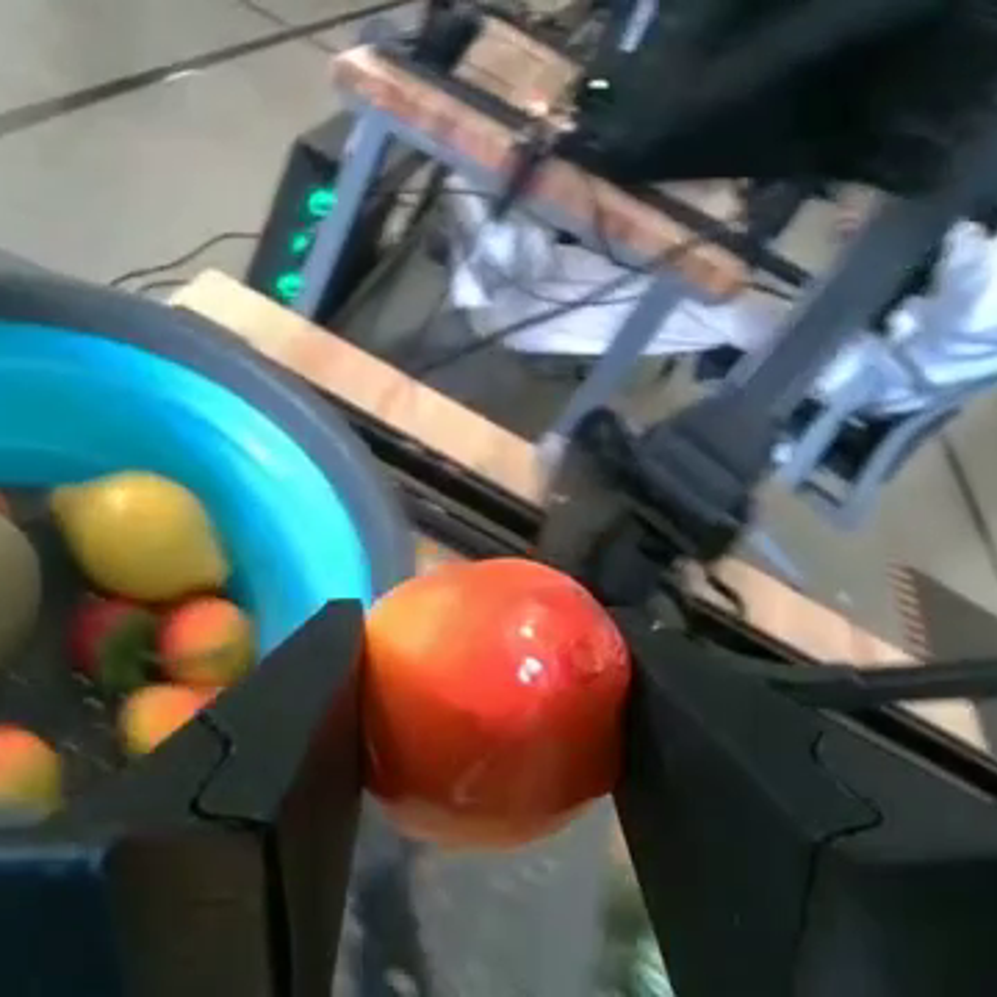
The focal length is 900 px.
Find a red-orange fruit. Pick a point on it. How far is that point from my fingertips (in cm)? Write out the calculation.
Where the fingertips would meet: pixel (482, 663), depth ~ 11.0 cm
Red-orange fruit: pixel (491, 696), depth ~ 8.5 cm
Forward = object depth - fingertip depth = 8.5 - 11.0 = -2.5 cm
Right of the fingertips ~ -0.1 cm
Down from the fingertips ~ -0.1 cm
Total distance = sqrt(forward**2 + right**2 + down**2) = sqrt((-2.5)**2 + (-0.1)**2 + (-0.1)**2) = 2.5 cm
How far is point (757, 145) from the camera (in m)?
0.173
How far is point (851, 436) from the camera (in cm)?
195.1
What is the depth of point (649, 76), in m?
0.166
